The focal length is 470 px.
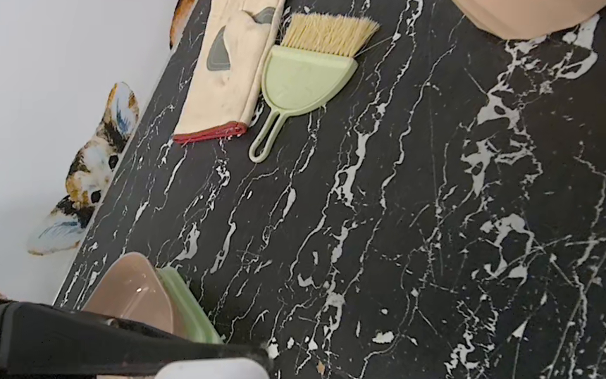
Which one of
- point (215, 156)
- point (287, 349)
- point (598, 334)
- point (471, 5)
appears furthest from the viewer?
point (215, 156)

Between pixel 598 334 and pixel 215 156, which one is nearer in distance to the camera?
pixel 598 334

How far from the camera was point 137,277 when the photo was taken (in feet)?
1.448

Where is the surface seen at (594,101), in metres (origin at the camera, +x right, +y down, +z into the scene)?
(0.174, -0.050, 0.333)

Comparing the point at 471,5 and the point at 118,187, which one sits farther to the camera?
the point at 118,187

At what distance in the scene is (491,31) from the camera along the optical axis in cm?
37.9

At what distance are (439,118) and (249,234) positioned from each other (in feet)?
0.629

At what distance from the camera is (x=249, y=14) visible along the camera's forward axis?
59.0 cm

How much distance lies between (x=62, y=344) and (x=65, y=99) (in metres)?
0.642

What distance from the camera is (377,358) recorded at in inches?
13.31

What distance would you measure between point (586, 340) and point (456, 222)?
97 millimetres

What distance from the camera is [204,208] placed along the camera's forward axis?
0.512 meters

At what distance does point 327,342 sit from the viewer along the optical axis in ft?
1.193

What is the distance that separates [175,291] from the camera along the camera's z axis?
1.408 ft

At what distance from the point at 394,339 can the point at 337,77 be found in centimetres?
23.2

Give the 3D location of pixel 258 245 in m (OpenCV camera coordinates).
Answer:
(-0.047, 0.050, 0.445)

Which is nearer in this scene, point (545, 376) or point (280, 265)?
point (545, 376)

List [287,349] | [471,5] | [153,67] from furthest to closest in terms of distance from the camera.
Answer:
[153,67] → [287,349] → [471,5]

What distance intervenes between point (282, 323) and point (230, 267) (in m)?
0.087

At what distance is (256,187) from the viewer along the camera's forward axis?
47.9 cm

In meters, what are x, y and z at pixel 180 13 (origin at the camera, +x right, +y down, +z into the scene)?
(-0.215, -0.280, 0.790)

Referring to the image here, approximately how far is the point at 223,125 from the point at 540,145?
312 millimetres

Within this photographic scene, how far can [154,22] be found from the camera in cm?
75.8
